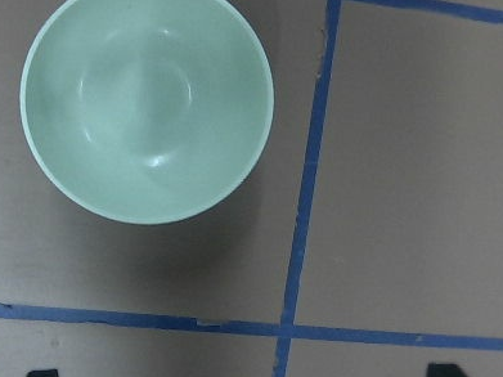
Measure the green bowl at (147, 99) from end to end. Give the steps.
Actual size ≈ 13.7 cm
Opposite edges: (58, 9), (235, 187)
Apparent size = √((235 - 58)² + (187 - 9)²) = 251 px
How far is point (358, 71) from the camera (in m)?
0.411
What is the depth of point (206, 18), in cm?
34.6
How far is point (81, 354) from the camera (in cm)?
40.8
